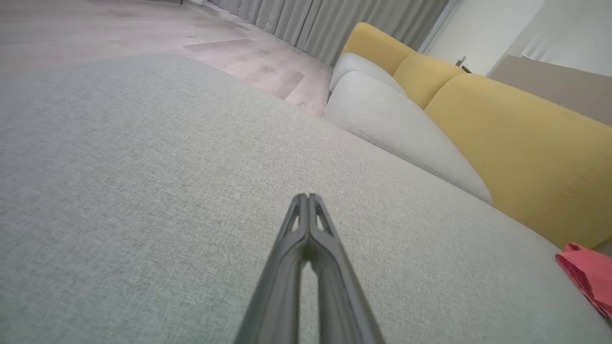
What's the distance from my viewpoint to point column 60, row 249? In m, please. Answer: I'd say 0.122 m.
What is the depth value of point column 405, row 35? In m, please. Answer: It's about 3.056 m away.
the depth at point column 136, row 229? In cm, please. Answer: That's 14.6 cm.
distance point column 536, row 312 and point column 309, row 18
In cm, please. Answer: Straight line: 372.2 cm.
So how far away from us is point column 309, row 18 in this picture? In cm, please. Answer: It's 311.9 cm away.
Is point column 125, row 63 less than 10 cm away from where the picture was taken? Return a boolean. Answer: false
